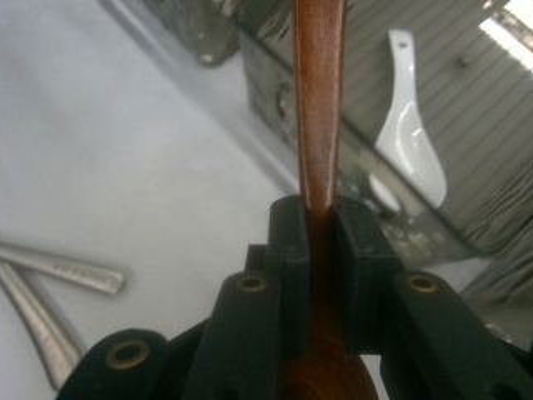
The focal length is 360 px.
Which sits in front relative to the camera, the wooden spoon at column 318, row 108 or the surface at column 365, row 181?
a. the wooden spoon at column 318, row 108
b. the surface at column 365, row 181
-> a. the wooden spoon at column 318, row 108
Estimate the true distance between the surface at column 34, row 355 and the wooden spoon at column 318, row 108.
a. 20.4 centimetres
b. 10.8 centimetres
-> a. 20.4 centimetres
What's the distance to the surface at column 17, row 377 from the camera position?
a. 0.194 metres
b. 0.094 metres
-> a. 0.194 metres
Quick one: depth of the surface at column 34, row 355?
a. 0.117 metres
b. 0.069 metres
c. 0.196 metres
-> c. 0.196 metres
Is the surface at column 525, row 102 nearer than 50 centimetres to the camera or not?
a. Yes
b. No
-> a. Yes
